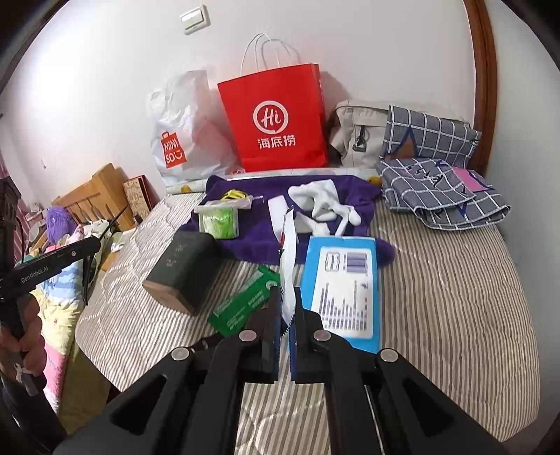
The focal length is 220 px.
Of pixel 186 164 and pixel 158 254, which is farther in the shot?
pixel 186 164

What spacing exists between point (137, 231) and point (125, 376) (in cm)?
40.8

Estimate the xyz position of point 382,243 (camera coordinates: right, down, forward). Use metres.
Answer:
(0.146, 0.008, 0.300)

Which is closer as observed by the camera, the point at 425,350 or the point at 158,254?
the point at 425,350

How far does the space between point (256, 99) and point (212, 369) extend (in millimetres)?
517

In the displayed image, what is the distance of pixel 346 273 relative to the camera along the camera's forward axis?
0.23 metres

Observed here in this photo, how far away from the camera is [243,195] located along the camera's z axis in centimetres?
45.7

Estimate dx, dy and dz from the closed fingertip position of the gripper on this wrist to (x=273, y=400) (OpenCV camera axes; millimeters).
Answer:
(-14, 149, 66)

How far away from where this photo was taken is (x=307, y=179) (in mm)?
456

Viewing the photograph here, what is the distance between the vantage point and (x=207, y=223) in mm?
387

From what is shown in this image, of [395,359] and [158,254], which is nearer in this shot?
[395,359]

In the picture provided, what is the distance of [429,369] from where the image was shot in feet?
0.58

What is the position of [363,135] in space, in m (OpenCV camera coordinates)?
(0.183, -0.236, 0.435)

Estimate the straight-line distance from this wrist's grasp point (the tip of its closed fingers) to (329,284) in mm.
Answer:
111

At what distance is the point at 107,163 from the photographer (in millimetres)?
781

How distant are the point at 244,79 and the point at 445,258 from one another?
546 mm

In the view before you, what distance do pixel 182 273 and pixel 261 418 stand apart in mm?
216

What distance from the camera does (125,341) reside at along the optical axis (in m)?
0.27

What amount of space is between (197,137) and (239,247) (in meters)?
0.34

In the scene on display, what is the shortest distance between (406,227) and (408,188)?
0.07m

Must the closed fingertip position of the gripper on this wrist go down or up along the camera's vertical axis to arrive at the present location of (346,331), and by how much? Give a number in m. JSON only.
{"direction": "down", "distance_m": 0.053}

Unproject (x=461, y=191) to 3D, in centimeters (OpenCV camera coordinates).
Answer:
(35.5, -9.3, 31.8)

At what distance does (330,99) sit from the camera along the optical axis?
0.49 metres

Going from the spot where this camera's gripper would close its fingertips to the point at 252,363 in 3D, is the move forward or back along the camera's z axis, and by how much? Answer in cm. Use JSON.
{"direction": "back", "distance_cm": 6.1}

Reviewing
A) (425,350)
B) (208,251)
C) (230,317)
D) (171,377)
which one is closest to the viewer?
(171,377)

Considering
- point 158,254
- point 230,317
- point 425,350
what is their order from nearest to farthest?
point 425,350, point 230,317, point 158,254

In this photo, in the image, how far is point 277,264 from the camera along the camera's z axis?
0.34 metres
